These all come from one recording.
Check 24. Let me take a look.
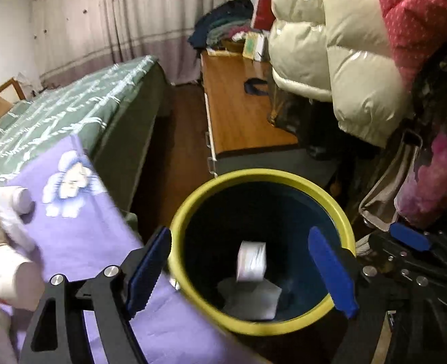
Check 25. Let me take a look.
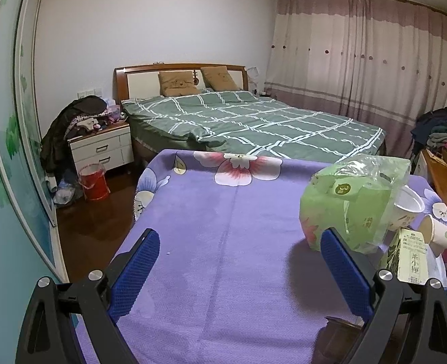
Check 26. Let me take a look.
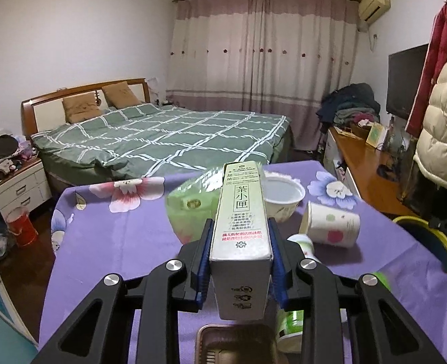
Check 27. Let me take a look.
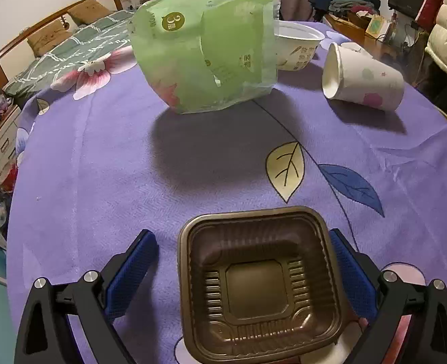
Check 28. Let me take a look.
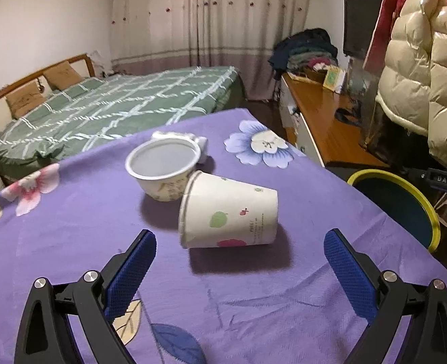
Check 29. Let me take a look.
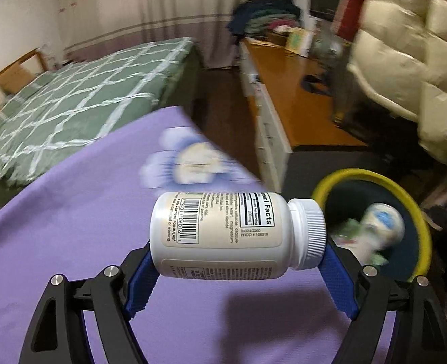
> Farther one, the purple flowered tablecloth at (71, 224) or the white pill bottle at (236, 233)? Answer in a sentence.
Of the purple flowered tablecloth at (71, 224) and the white pill bottle at (236, 233), the camera is farther from the purple flowered tablecloth.
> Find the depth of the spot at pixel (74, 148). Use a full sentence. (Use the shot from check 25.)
The distance from the camera to the spot at pixel (74, 148) comes out to 1.405 m.
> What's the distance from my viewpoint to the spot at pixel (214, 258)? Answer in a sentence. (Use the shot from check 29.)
The camera is separated from the spot at pixel (214, 258) by 0.085 m.
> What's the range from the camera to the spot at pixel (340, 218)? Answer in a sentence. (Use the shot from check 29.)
From where the picture was taken, the spot at pixel (340, 218) is about 0.357 m away.
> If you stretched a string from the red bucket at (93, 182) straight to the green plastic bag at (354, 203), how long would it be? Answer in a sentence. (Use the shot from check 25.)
The segment joining the red bucket at (93, 182) and the green plastic bag at (354, 203) has a length of 1.711 m.
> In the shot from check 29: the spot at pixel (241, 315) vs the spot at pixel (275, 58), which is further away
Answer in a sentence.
Between the spot at pixel (241, 315) and the spot at pixel (275, 58), the greater distance from the camera belongs to the spot at pixel (275, 58).
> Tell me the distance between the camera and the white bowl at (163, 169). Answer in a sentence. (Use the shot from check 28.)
The white bowl at (163, 169) appears at a camera distance of 0.280 m.
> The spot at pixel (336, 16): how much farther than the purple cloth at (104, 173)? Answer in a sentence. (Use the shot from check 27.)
The range offset of the spot at pixel (336, 16) beyond the purple cloth at (104, 173) is 1.116 m.
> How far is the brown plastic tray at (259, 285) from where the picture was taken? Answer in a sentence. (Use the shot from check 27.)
The distance from the camera to the brown plastic tray at (259, 285) is 0.101 m.
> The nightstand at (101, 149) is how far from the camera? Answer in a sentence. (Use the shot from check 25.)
Measured from the camera, the nightstand at (101, 149) is 1.597 m away.
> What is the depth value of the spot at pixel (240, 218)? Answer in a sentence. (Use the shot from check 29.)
The distance between the lens and the spot at pixel (240, 218) is 0.089 m.
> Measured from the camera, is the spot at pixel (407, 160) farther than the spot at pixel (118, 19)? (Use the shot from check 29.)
no
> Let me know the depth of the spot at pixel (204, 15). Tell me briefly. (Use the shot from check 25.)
The spot at pixel (204, 15) sits 2.080 m from the camera.
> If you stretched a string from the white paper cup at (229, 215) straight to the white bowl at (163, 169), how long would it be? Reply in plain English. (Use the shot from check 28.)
Straight-line distance, the white paper cup at (229, 215) to the white bowl at (163, 169): 0.140 m.
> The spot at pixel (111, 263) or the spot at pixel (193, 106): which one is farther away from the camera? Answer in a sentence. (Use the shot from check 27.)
Comparing the spot at pixel (193, 106) and the spot at pixel (111, 263), the more distant object is the spot at pixel (193, 106).
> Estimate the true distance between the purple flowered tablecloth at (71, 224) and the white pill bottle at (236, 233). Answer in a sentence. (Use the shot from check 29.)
The 3D distance between the purple flowered tablecloth at (71, 224) and the white pill bottle at (236, 233) comes to 0.239 m.
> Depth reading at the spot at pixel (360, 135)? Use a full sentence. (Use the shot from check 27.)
The distance from the camera to the spot at pixel (360, 135) comes out to 0.162 m.
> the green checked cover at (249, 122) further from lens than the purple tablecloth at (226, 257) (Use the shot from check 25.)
yes
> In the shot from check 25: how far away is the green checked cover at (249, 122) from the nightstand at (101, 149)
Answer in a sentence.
Taking depth into account, the nightstand at (101, 149) and the green checked cover at (249, 122) are 1.298 m apart.
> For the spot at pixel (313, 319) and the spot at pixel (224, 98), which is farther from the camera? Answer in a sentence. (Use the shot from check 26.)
Of the spot at pixel (313, 319) and the spot at pixel (224, 98), the camera is farther from the spot at pixel (224, 98).
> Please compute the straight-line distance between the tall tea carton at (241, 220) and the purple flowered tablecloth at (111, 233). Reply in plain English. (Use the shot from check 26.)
Straight-line distance, the tall tea carton at (241, 220) to the purple flowered tablecloth at (111, 233): 0.288 m.
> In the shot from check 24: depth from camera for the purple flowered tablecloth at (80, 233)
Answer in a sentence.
Relative to the camera, the purple flowered tablecloth at (80, 233) sits at a depth of 0.198 m.
